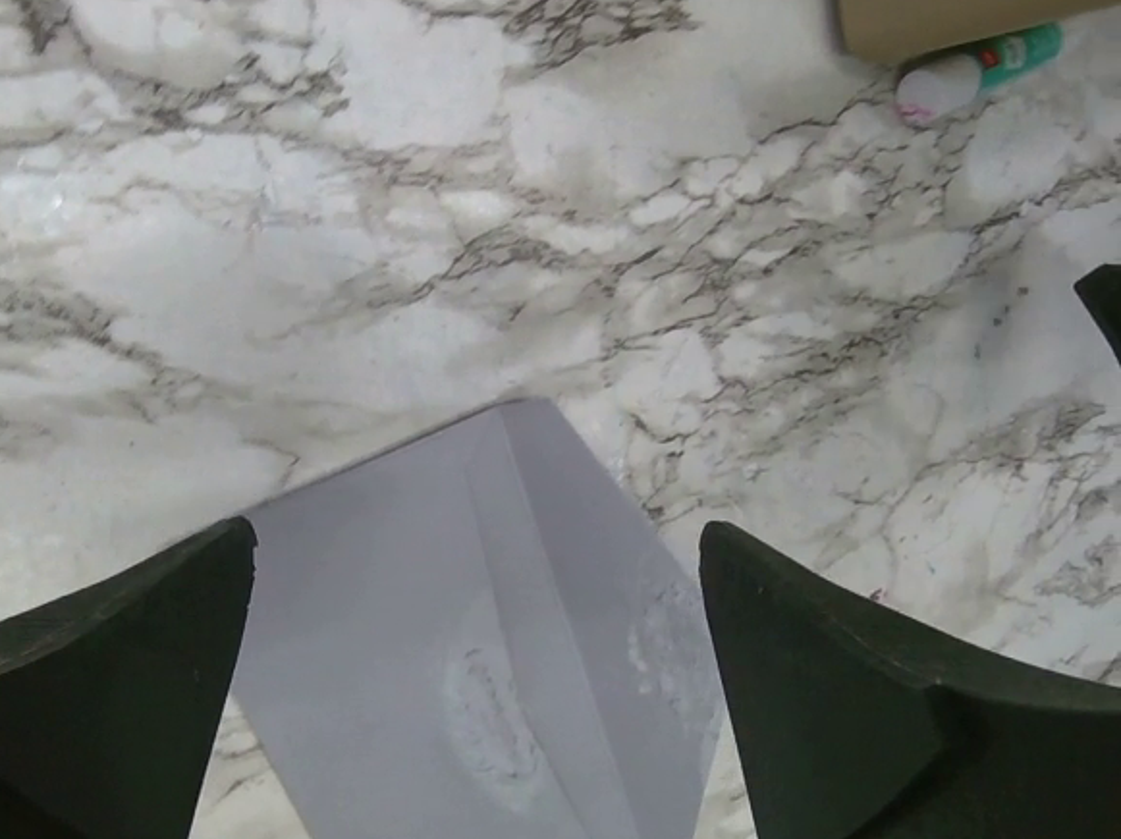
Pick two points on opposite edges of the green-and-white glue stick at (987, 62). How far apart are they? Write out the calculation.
Real size: about 6.9 cm
Opposite edges: (897, 108), (1059, 27)
Size in the image = sqrt((1059 - 897)^2 + (108 - 27)^2) = 181 px
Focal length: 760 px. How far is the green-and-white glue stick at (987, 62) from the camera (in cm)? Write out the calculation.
Depth = focal length * real size / size in the image = 760 * 6.9 / 181 = 29.0 cm
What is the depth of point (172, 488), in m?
0.22
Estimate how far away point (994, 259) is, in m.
0.33
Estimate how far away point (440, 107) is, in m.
0.23
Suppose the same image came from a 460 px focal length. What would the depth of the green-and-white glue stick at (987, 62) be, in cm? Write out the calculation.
Depth = focal length * real size / size in the image = 460 * 6.9 / 181 = 17.5 cm
